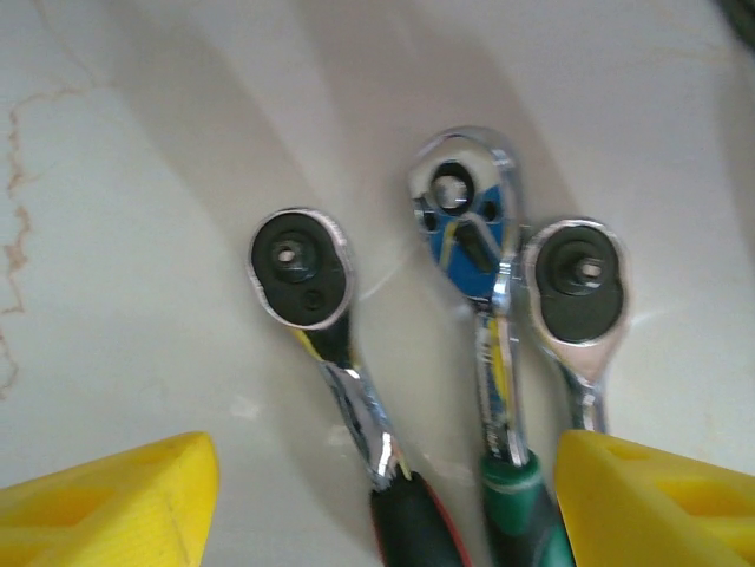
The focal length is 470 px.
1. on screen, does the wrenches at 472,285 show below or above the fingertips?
Above.
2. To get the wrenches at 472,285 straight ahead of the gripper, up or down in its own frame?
Up.
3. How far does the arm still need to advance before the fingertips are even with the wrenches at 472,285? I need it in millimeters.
37 mm.
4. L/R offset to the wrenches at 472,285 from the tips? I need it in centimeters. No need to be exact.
Right 2 cm.
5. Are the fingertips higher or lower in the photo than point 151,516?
Higher.
